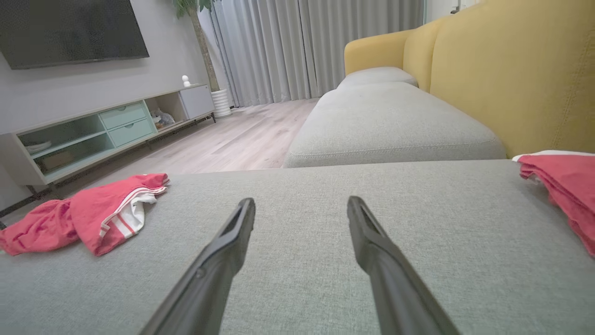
Operator: Compare the depth of the surface at (195,39) and the garment at (89,212). Which is farther?
Robot: The surface at (195,39).
Operator: Next, the distance between the garment at (89,212) and the TV cabinet at (102,130). Report lengths in m. Roughly is fine.
Robot: 2.0 m.
Operator: Between the TV cabinet at (102,130) and the surface at (277,74), which is further from where the shot was taken?
Robot: The surface at (277,74).
Operator: In this photo, does the surface at (537,28) lie less than 0.26 m from the point the shot was taken from? True or false?
Robot: False.
